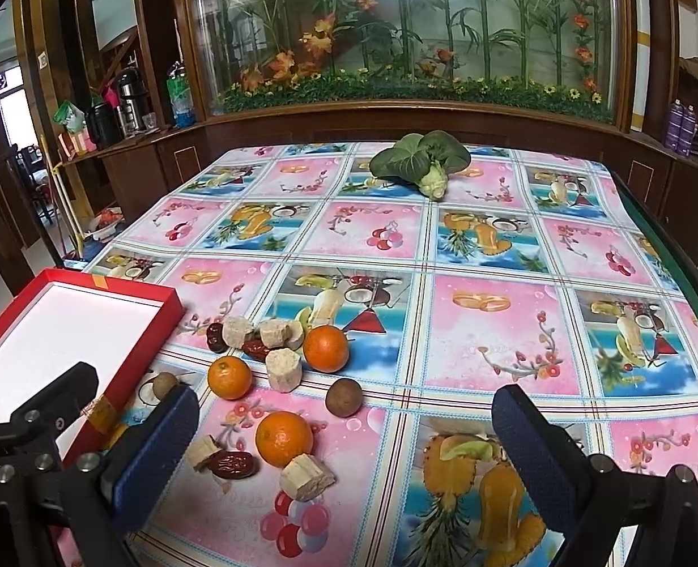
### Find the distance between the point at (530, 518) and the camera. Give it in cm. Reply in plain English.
In this image, the depth of the point at (530, 518) is roughly 14.8 centimeters.

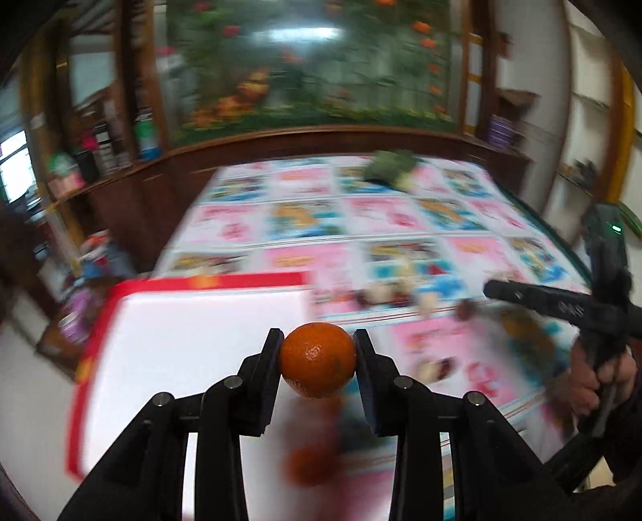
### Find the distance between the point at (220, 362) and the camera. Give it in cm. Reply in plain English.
In this image, the depth of the point at (220, 362) is roughly 22.0 centimeters.

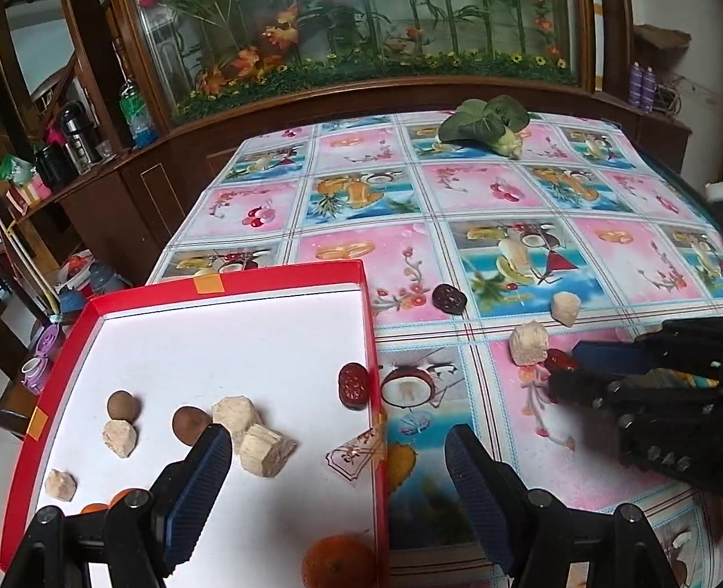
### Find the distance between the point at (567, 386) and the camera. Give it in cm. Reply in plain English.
In this image, the depth of the point at (567, 386) is roughly 16.4 centimeters.

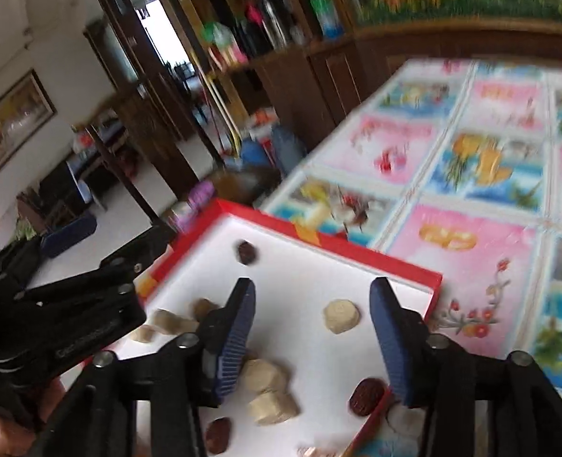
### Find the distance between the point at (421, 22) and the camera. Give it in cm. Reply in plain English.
In this image, the depth of the point at (421, 22) is roughly 89.5 centimeters.

